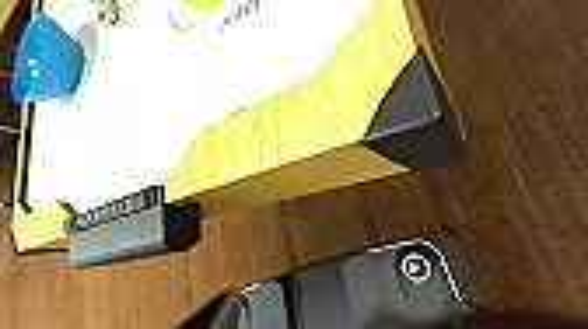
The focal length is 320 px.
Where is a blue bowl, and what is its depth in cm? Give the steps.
Position in the image: (50, 54)
Endpoints: (44, 96), (55, 24)
Size in pixels = √((55 - 44)² + (96 - 24)²) = 73 px
Real size ≈ 11.9 cm
Distance = focal length × real size / size in pixels = 320 × 11.9 / 73 = 52.2 cm
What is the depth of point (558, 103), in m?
0.763
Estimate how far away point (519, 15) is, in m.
0.833
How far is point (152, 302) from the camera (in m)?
1.580
